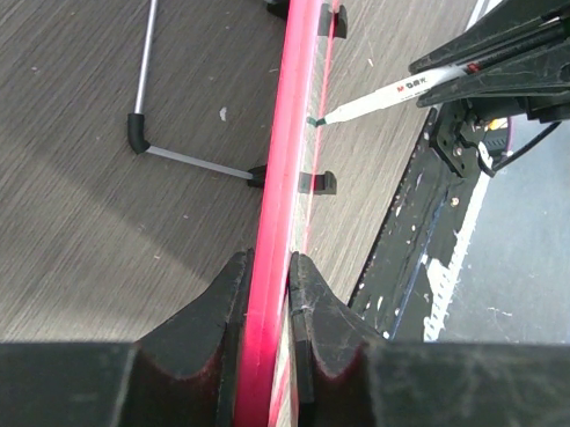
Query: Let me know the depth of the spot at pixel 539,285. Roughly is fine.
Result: Somewhere near 68 cm.
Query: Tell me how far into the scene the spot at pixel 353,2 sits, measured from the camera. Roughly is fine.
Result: Estimated at 47 cm.
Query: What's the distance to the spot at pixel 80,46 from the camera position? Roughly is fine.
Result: Maybe 30 cm.
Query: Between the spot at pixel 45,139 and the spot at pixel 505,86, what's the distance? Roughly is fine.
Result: My estimate is 25 cm.
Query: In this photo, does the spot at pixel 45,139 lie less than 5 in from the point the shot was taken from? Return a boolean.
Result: False
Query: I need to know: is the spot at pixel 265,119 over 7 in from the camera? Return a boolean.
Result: True
